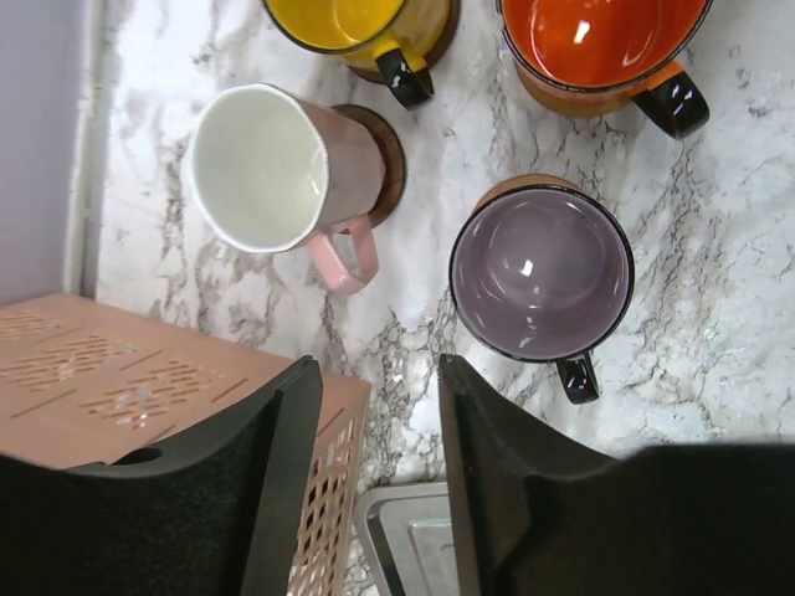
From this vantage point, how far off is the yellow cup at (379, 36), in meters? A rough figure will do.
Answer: 0.24 meters
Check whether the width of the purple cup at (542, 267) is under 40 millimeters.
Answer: no
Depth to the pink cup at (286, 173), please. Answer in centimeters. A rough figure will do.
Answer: 29 centimeters
